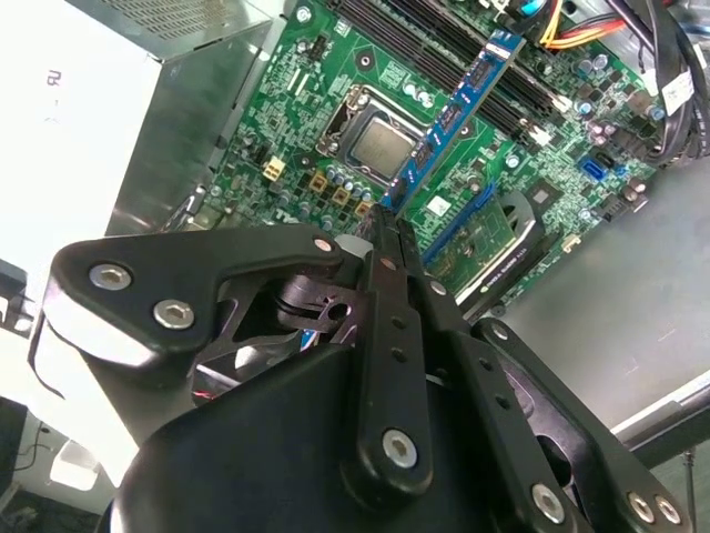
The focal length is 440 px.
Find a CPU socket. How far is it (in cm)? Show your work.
Pixel: (371, 136)
Edge pixels: (351, 167), (392, 101)
Apparent span = sqrt((392 - 351)**2 + (167 - 101)**2) = 78 px
Actual span ~ 4.9 cm
Depth = focal length * actual span / apparent span = 440 * 4.9 / 78 = 27.6 cm
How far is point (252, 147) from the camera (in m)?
0.297
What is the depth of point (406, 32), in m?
0.249
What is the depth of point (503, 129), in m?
0.274
